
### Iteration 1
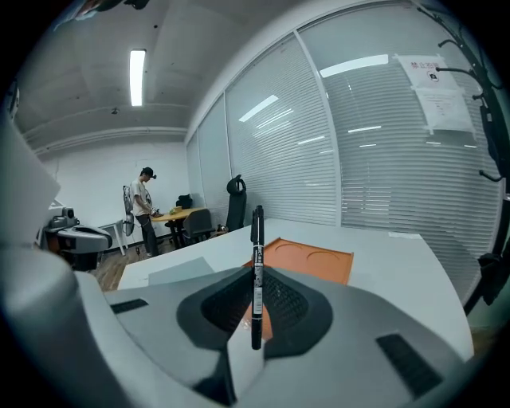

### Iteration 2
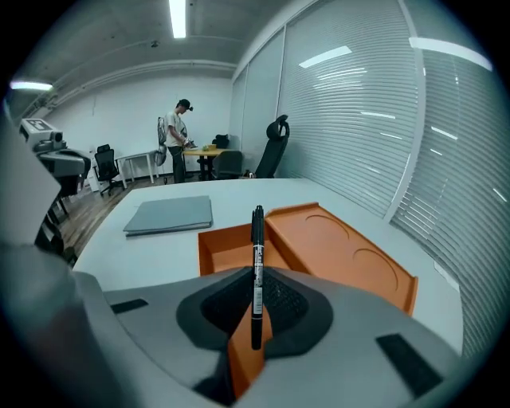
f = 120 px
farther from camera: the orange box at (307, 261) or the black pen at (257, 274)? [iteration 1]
orange box
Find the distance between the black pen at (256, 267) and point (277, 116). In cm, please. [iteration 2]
131
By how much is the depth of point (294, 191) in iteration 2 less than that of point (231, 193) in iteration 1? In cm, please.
61
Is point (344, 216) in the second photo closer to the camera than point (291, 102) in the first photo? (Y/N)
Y
